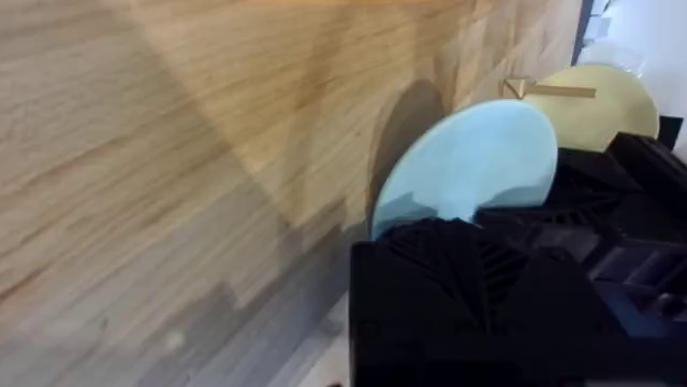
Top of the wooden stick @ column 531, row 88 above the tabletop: 6.7 centimeters.
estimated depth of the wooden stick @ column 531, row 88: 34.9 centimeters.
